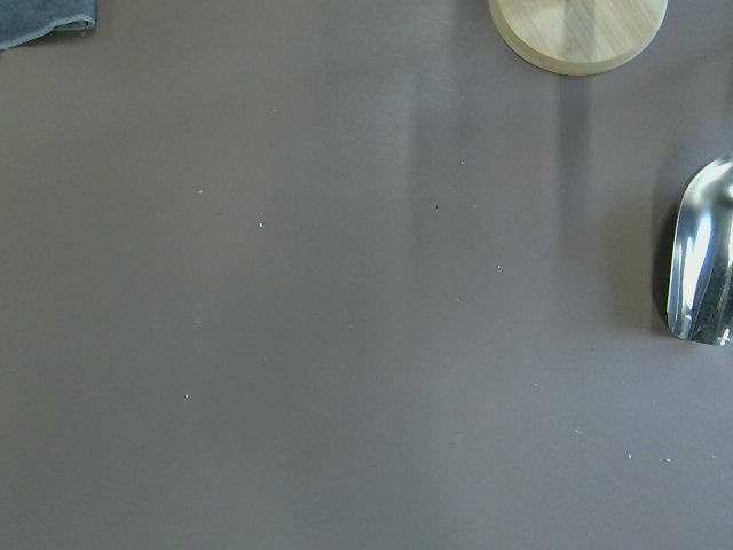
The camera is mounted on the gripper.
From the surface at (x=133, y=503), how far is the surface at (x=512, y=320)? 339 millimeters
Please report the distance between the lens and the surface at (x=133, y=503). 426 millimeters
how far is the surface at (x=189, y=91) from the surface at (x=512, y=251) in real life 314 millimeters
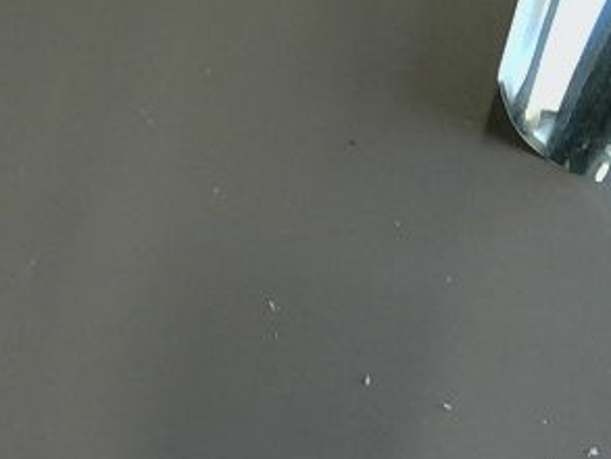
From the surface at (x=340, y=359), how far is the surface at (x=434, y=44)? 118 millimeters
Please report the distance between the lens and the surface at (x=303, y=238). 351 millimeters
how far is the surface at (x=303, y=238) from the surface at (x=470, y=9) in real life 104 millimeters
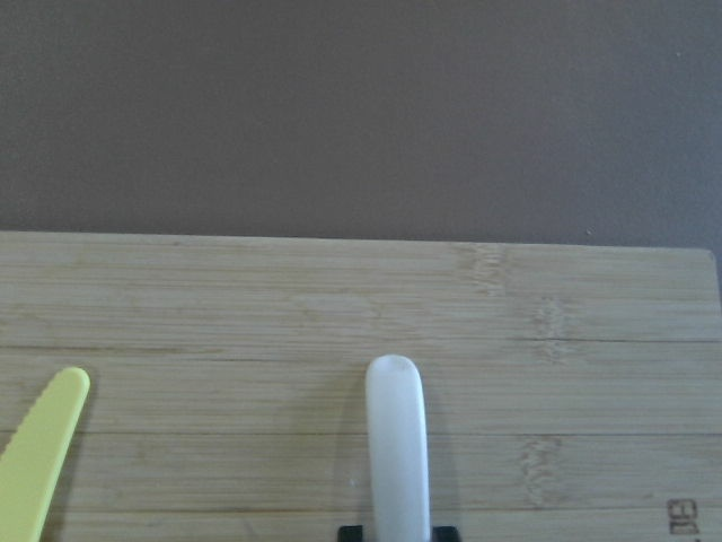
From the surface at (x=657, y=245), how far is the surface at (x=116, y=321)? 197 millimeters
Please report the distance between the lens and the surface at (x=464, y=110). 211 millimeters
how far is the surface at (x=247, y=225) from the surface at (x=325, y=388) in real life 67 millimeters
